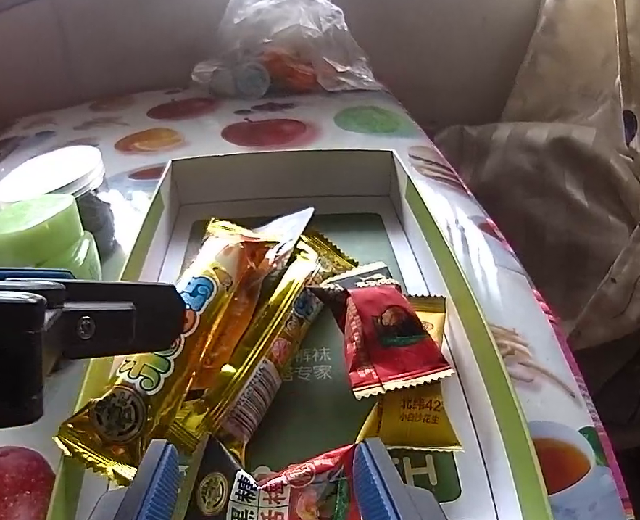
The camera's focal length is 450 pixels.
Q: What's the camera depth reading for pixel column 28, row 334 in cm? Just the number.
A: 5.6
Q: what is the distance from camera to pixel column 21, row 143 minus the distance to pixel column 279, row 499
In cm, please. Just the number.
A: 35.3
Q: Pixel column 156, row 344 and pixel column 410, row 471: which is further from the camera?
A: pixel column 410, row 471
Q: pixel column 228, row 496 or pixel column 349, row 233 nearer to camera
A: pixel column 228, row 496
